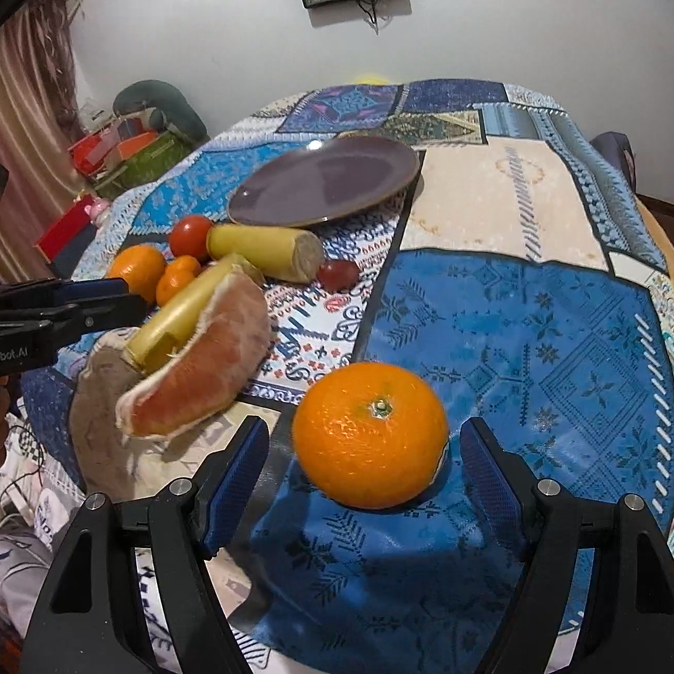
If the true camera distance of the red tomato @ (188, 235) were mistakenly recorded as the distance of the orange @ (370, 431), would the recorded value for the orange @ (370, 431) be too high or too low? too high
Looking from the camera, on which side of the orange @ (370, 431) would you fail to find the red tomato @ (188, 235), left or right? right
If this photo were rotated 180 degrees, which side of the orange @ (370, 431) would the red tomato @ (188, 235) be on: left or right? right
